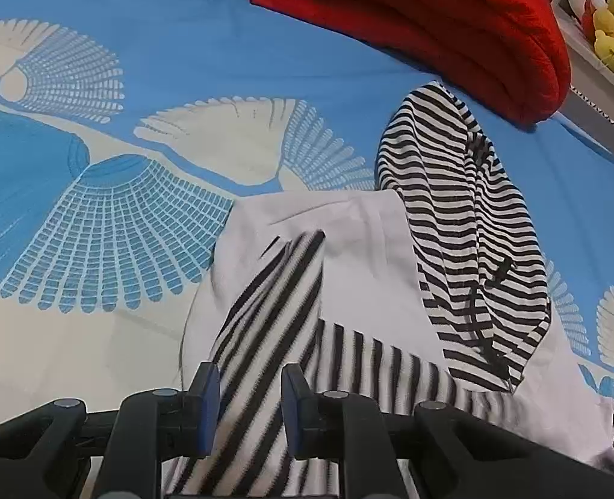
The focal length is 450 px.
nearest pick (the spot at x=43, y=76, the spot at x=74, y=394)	the spot at x=74, y=394
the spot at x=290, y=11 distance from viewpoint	0.612 metres
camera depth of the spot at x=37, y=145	0.318 metres
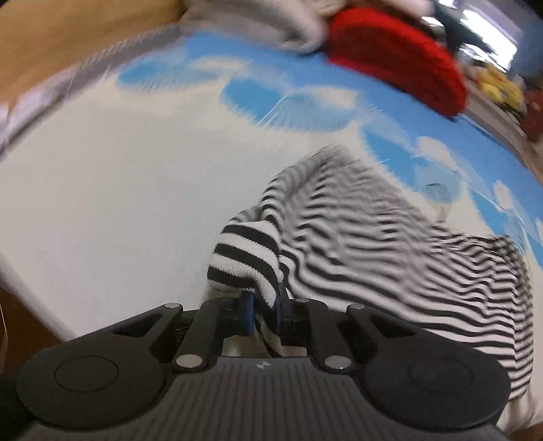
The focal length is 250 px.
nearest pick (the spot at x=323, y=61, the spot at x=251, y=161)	the spot at x=251, y=161
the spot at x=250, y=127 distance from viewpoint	0.404 metres
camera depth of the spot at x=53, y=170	0.288 metres
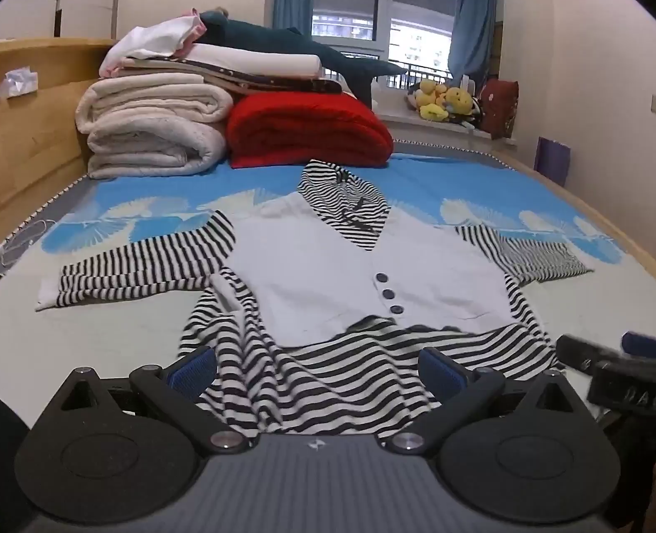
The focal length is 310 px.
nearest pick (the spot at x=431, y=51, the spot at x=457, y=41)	the spot at x=457, y=41
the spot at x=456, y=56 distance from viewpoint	2.010 metres
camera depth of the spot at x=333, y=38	2.262 metres
